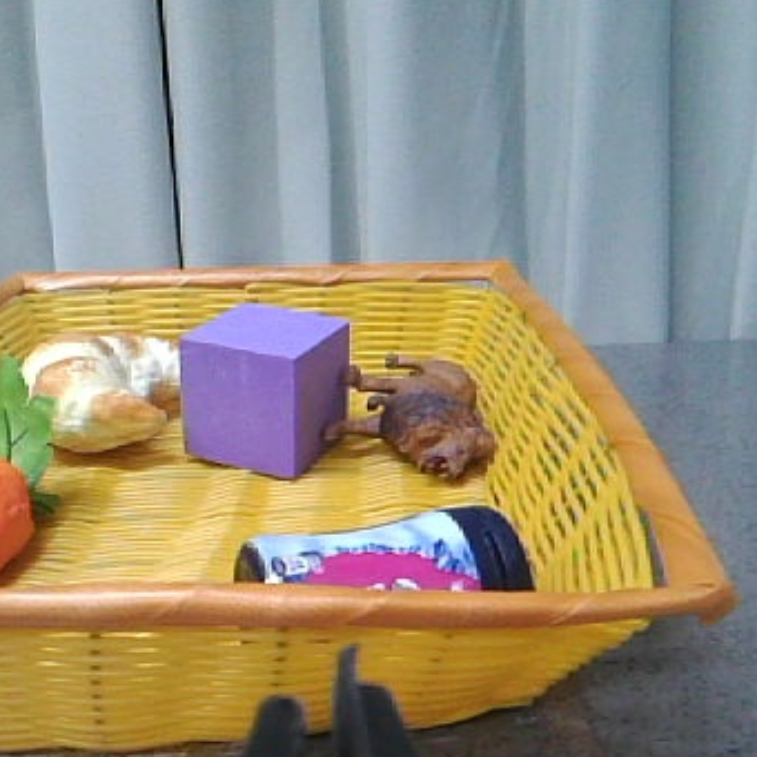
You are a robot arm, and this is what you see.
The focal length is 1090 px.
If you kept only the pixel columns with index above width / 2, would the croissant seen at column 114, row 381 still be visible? No
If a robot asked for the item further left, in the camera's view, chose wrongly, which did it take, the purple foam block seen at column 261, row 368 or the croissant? The purple foam block
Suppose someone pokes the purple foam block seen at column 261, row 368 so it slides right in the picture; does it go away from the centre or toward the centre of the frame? Toward the centre
